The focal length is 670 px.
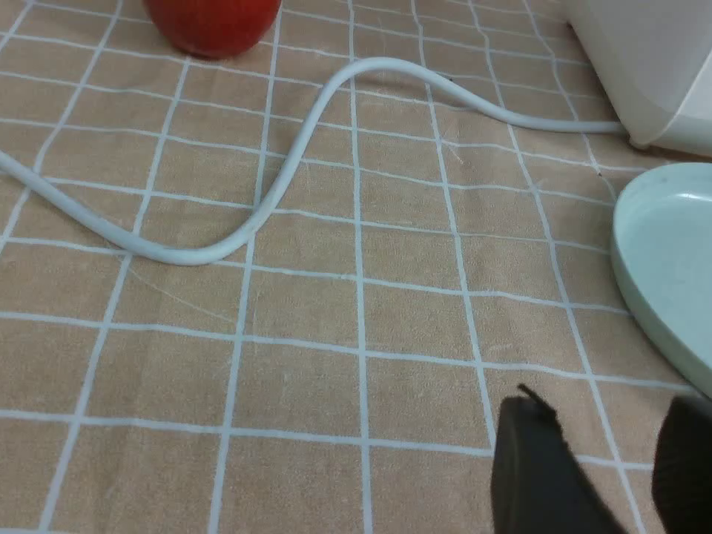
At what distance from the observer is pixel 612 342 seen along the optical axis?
295mm

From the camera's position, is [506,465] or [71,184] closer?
[506,465]

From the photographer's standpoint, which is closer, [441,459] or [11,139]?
[441,459]

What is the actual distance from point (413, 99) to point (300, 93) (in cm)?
7.2

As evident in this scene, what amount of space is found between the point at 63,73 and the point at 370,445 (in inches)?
9.42

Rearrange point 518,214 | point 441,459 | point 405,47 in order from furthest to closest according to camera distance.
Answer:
point 405,47 → point 518,214 → point 441,459

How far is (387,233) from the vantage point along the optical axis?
31.4 cm

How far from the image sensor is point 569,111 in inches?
16.95

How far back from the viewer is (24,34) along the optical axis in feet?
1.137

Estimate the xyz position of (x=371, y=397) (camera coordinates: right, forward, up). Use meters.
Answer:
(0.006, 0.246, -0.048)

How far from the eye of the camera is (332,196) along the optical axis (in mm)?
323

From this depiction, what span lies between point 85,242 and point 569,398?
201mm

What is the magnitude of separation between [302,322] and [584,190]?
0.639 ft

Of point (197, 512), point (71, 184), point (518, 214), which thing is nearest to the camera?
point (197, 512)

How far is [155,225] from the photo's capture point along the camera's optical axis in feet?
0.907

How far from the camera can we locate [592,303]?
309mm

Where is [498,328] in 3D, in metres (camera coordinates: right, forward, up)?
(0.061, 0.290, -0.027)

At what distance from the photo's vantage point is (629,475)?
252 millimetres

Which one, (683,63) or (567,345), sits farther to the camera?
(683,63)

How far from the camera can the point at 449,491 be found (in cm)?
22.7

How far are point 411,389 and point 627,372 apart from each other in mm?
99

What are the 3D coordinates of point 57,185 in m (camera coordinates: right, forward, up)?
(-0.124, 0.277, 0.034)

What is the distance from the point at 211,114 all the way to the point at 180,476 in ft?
0.651
